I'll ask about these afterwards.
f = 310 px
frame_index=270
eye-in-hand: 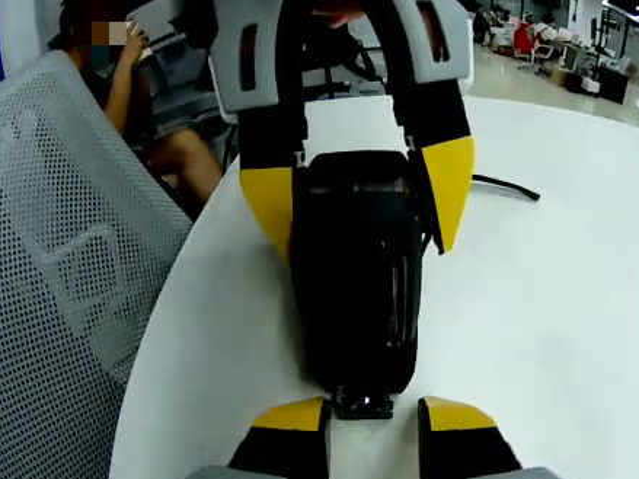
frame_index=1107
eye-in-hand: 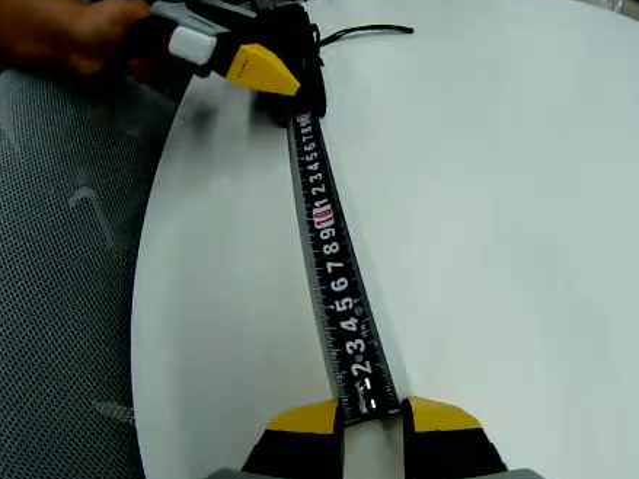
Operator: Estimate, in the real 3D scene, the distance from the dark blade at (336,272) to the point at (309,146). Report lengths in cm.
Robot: The direct distance between the dark blade at (336,272) and the point at (309,146) works out to 9.6 centimeters.
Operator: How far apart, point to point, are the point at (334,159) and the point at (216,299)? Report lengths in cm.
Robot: The distance from the point at (334,159) to the point at (216,299) is 11.7 centimeters.
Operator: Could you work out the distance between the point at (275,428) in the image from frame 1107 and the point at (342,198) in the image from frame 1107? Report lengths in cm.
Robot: The segment joining the point at (275,428) in the image from frame 1107 and the point at (342,198) in the image from frame 1107 has a length of 13.4 centimeters.
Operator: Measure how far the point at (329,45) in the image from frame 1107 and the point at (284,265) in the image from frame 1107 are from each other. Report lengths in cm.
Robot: The distance separating the point at (329,45) in the image from frame 1107 and the point at (284,265) in the image from frame 1107 is roughly 27.4 centimeters.
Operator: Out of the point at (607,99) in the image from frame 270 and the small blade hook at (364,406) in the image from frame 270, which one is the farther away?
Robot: As for the point at (607,99) in the image from frame 270 and the small blade hook at (364,406) in the image from frame 270, the farther away is the point at (607,99) in the image from frame 270.
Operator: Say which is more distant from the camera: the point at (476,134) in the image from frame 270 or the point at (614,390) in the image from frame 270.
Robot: Of the point at (476,134) in the image from frame 270 and the point at (614,390) in the image from frame 270, the more remote from the camera is the point at (476,134) in the image from frame 270.
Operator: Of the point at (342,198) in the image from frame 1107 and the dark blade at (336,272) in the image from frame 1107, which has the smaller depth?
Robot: The nearer to the camera, of the point at (342,198) in the image from frame 1107 and the dark blade at (336,272) in the image from frame 1107, is the dark blade at (336,272) in the image from frame 1107.
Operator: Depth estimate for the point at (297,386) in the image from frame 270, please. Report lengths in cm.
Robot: The point at (297,386) in the image from frame 270 appears at a camera distance of 13.5 centimeters.
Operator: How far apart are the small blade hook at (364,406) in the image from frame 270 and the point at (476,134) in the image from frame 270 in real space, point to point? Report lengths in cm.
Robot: Straight-line distance, the small blade hook at (364,406) in the image from frame 270 to the point at (476,134) in the image from frame 270: 30.6 centimeters.
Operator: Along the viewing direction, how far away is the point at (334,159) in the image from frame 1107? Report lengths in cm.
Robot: Measured from the camera, the point at (334,159) in the image from frame 1107 is 20.3 centimeters away.
